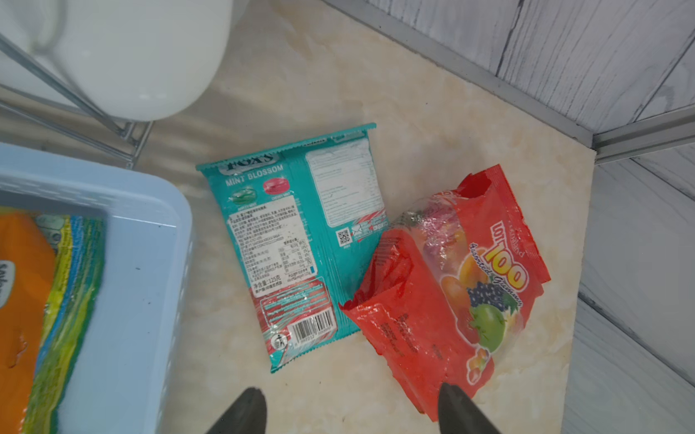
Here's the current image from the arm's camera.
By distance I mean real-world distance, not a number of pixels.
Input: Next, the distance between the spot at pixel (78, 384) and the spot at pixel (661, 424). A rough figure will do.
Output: 0.55 m
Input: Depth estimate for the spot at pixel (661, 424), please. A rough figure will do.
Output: 0.30 m
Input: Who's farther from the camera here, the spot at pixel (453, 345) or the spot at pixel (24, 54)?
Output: the spot at pixel (453, 345)
